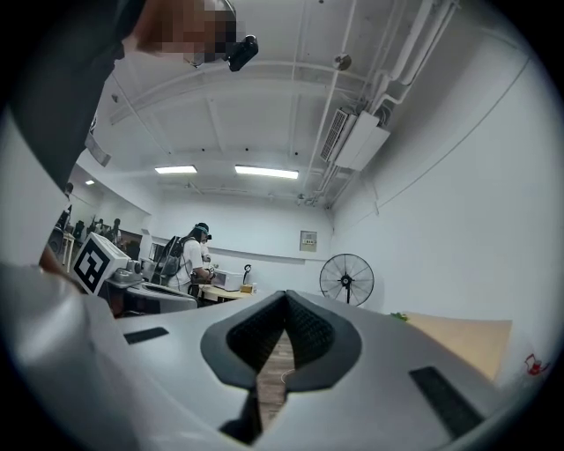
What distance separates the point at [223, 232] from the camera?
135.2 in

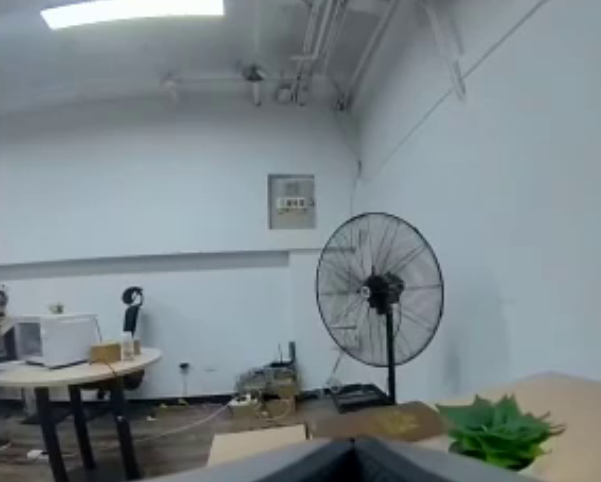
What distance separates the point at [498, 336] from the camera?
48.3 in

